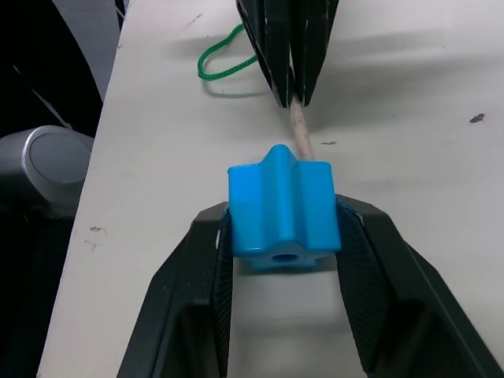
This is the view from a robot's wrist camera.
> Looking at the picture, what's the actual width of the star-shaped block? Measure in meters. Digits only.
0.030
> Work out how far the star-shaped block is from the camera's viewpoint. Measure in meters. Digits only.
0.077
